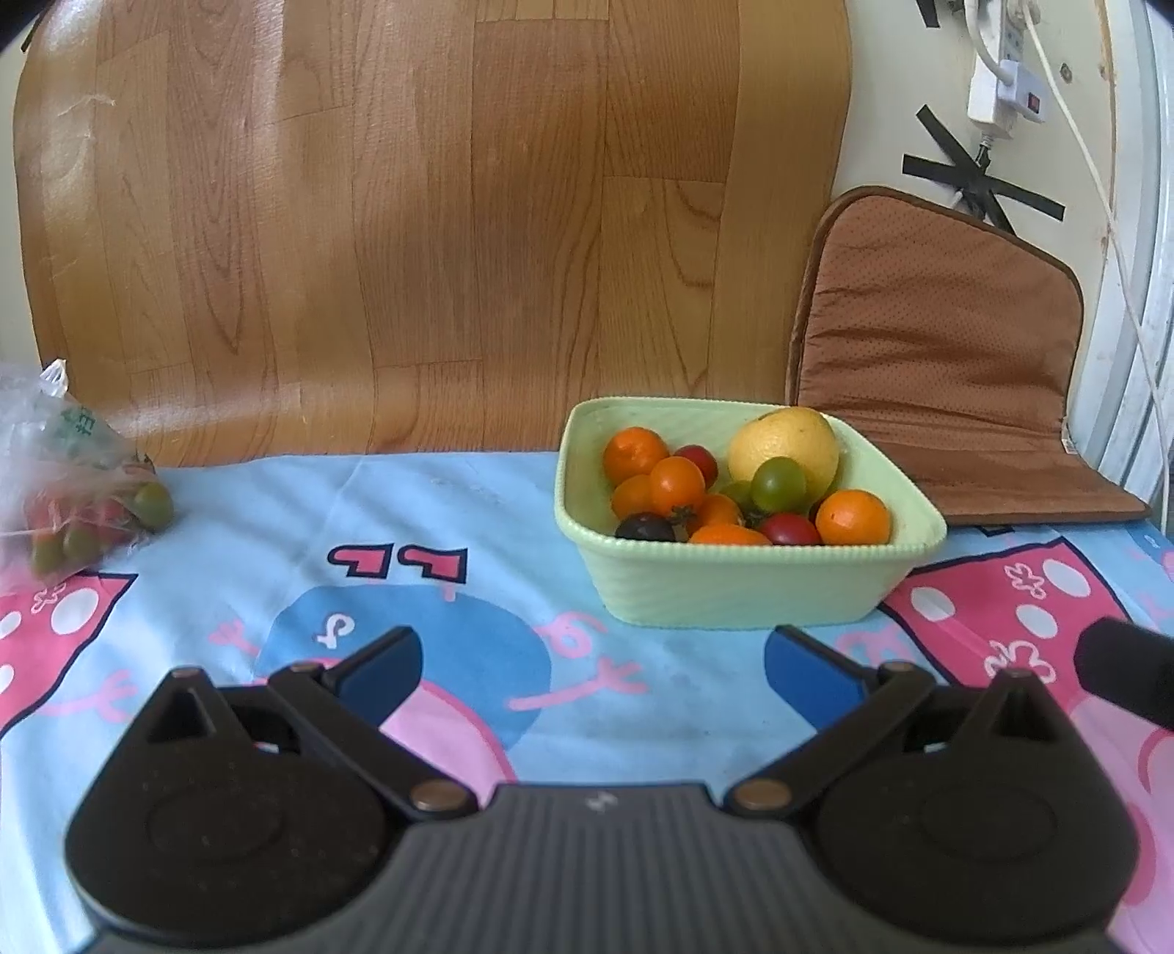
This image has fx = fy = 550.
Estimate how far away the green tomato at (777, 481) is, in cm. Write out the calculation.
Actual size ≈ 2.9 cm
Edge pixels: (776, 456), (779, 513)
Size in the image = √((779 − 776)² + (513 − 456)²) = 57 px
Depth = focal length × actual size / size in the image = 550 × 2.9 / 57 = 28.0 cm
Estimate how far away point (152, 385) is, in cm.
36.9
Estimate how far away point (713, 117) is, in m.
0.301
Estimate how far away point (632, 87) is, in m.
0.286
